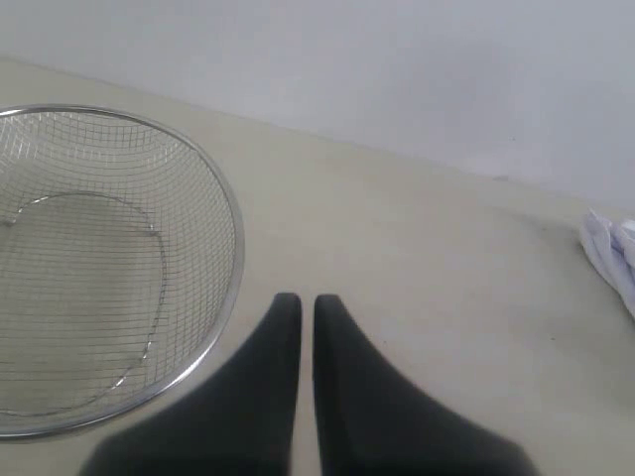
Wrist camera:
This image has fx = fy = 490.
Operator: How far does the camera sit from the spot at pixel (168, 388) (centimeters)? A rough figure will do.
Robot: Around 23 centimeters
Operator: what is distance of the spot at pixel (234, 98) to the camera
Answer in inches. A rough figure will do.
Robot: Around 26 inches
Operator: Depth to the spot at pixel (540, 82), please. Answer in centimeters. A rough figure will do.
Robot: Around 62 centimeters
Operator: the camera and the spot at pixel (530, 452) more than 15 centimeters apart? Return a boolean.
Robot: True
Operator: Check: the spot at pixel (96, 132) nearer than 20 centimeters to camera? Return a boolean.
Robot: False
